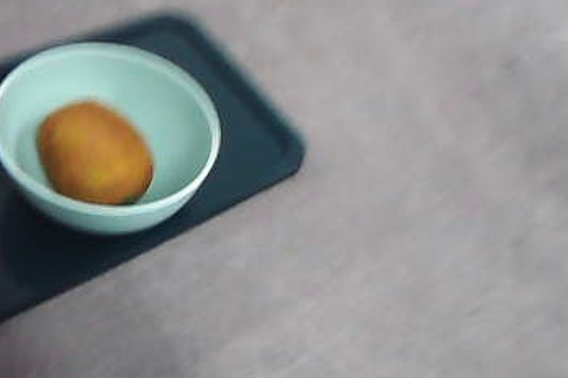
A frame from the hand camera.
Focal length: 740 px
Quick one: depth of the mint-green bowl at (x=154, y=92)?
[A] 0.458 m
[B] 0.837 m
A
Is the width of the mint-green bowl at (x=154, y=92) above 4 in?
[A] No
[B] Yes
B
